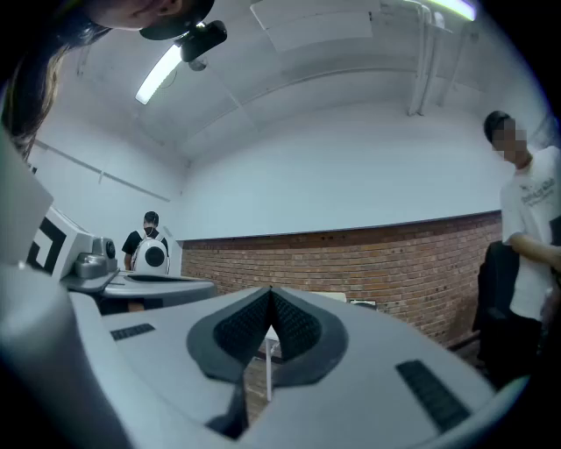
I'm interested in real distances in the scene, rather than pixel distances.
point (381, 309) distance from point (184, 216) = 2.782 m
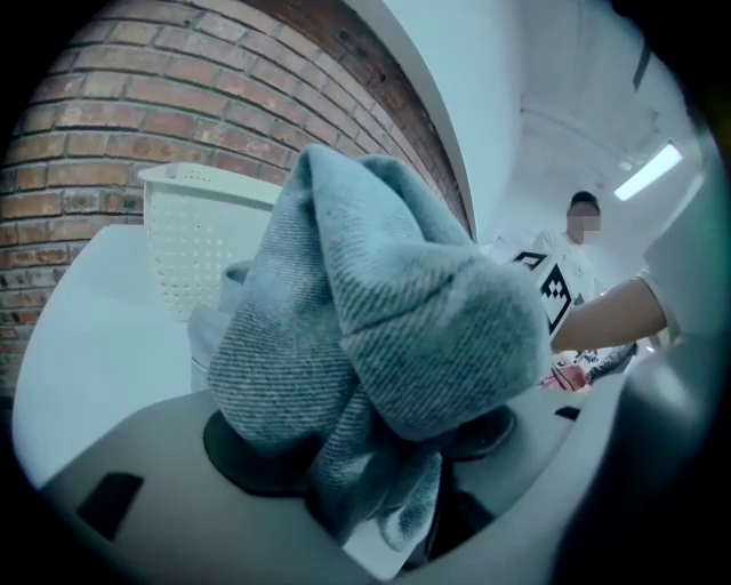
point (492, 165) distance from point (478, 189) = 0.312 m
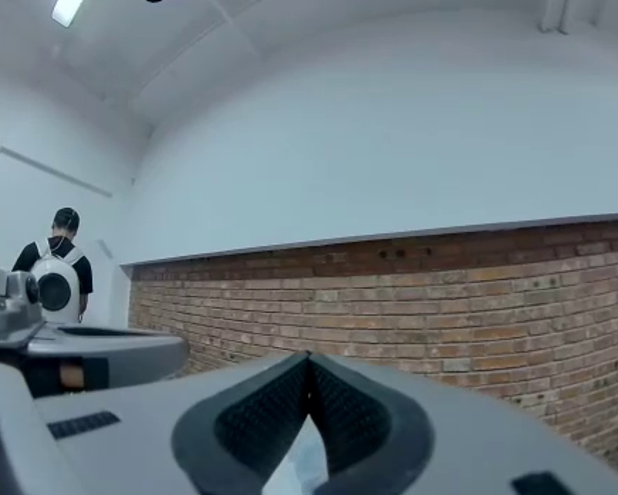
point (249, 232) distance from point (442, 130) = 0.997 m
